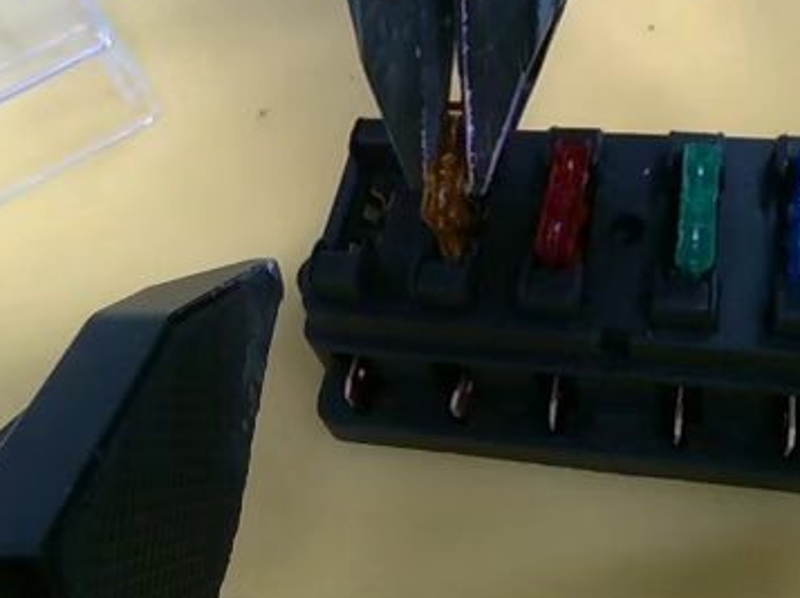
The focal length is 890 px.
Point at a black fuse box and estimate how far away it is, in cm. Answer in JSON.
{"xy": [740, 375], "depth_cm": 11.7}
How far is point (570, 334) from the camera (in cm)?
11.7
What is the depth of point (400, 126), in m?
0.114
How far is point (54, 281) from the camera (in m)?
0.163
